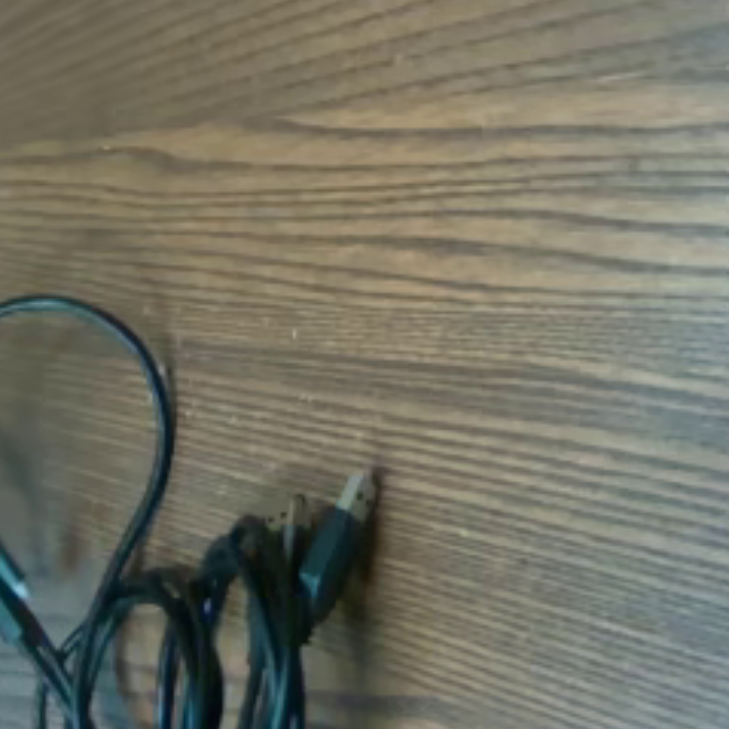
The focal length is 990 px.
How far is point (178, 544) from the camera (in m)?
0.34
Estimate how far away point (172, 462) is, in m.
0.34
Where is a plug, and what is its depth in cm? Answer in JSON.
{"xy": [340, 538], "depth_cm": 27.9}
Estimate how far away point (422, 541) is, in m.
0.27
